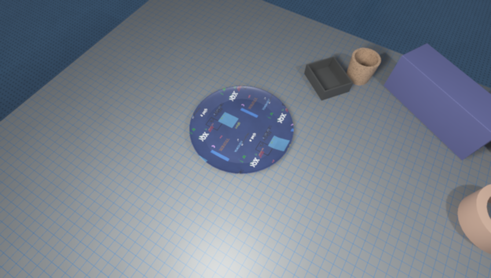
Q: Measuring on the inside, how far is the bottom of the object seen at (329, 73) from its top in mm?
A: 26 millimetres
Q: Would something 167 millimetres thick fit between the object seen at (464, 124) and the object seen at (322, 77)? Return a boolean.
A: false
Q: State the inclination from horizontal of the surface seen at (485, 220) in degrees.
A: 1 deg
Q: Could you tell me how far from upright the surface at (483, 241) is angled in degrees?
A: 0 deg
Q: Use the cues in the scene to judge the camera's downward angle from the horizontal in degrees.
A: 60 deg
